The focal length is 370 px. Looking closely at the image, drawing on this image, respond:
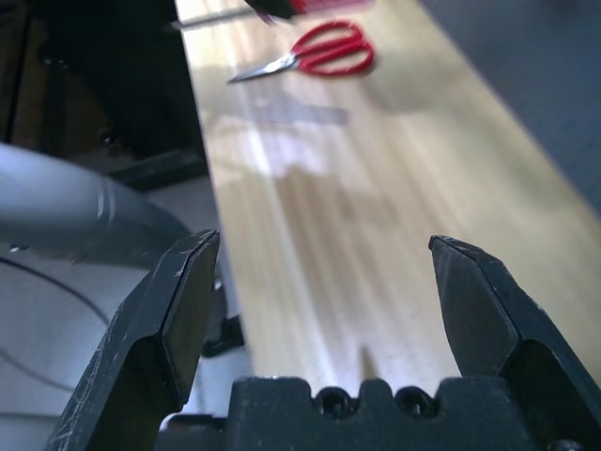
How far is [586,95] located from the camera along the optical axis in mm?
273

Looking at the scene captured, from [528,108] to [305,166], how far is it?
20.9cm

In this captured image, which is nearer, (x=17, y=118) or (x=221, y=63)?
(x=221, y=63)

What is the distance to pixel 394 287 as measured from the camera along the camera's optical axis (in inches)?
11.06

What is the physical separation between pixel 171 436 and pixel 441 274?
0.35 meters

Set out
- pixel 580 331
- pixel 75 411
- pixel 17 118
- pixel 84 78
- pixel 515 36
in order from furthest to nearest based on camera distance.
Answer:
1. pixel 17 118
2. pixel 84 78
3. pixel 515 36
4. pixel 580 331
5. pixel 75 411

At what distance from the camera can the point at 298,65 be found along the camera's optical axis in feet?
1.36

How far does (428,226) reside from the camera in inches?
11.93

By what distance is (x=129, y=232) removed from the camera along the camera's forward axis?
1.431ft

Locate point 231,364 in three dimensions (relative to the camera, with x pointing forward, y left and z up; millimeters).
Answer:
(865, 142, -318)

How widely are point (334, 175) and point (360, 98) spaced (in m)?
0.10

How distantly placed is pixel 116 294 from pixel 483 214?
990mm

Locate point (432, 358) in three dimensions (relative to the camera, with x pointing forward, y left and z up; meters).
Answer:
(0.253, -0.096, -0.090)

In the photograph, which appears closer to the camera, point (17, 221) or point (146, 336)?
point (146, 336)

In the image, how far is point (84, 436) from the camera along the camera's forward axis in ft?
0.20

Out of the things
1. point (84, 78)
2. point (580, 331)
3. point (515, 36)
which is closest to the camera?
point (580, 331)

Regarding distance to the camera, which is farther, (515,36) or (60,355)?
(60,355)

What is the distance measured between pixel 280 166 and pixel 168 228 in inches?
8.51

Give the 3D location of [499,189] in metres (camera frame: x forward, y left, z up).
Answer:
(0.314, -0.176, 0.033)

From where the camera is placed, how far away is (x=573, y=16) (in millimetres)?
267

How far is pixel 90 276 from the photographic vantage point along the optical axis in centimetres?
106.7

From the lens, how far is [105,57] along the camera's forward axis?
33.95 inches

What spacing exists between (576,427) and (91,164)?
1331 millimetres
